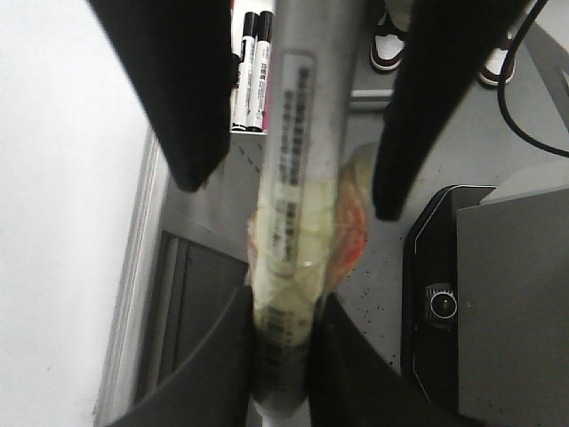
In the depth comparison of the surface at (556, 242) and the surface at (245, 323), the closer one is the surface at (245, 323).
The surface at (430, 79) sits 6.3 cm from the camera.
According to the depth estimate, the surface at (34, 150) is 23.5 cm from the camera.
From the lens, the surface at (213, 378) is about 7.2 cm away.
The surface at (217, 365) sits 7.6 cm from the camera.
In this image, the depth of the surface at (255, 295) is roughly 9.3 cm.
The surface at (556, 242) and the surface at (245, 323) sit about 58.2 cm from each other.
